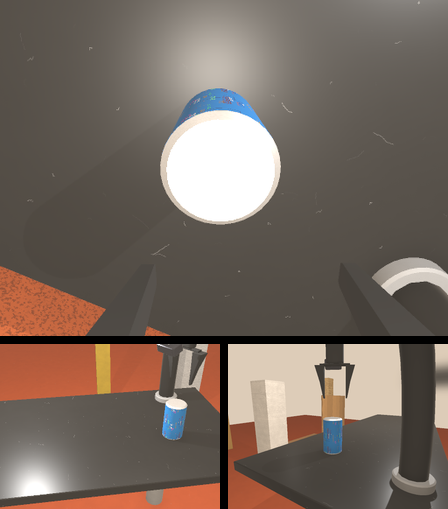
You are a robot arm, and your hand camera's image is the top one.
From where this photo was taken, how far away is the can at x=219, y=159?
Estimated at 18.2 cm.
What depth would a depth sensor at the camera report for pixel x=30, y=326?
Pixel x=30, y=326 sits about 60.6 cm away.
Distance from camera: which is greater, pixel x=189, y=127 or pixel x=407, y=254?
The more distant is pixel x=407, y=254.
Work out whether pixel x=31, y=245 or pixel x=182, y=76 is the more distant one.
The farther one is pixel x=31, y=245.
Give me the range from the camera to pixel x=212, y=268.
I'd estimate 34.7 cm.
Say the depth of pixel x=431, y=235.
About 34.1 cm.
